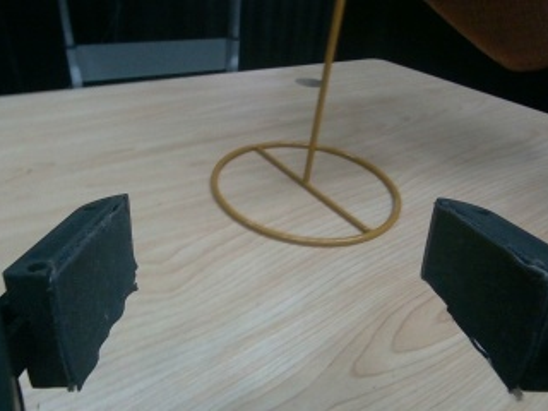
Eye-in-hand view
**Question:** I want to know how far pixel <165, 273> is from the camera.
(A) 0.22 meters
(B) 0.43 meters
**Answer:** A

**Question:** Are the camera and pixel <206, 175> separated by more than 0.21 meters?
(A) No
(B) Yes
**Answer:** B

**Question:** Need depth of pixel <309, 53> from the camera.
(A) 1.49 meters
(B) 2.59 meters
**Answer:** B

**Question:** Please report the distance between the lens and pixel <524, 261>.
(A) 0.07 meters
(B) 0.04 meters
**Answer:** A

